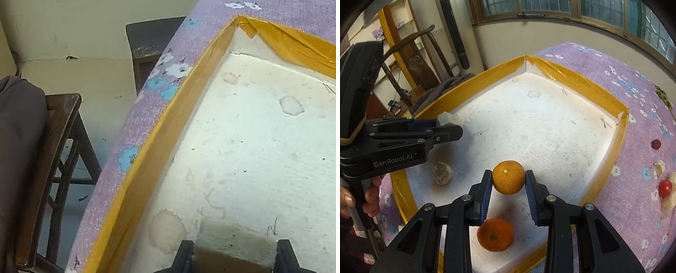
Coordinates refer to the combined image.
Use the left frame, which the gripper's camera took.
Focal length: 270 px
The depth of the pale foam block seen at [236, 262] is 3.6 inches.
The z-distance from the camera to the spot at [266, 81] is 9.1 inches.
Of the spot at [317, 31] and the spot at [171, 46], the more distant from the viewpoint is the spot at [317, 31].
